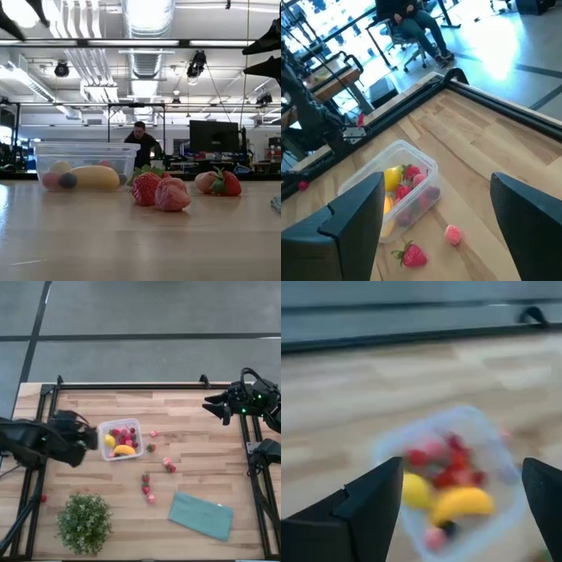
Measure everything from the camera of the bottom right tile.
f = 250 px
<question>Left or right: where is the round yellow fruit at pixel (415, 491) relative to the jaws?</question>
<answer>left</answer>
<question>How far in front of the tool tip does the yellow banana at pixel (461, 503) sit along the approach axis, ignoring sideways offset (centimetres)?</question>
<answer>21.5 centimetres</answer>
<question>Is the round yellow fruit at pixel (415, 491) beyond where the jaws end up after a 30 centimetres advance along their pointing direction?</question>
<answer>nope</answer>
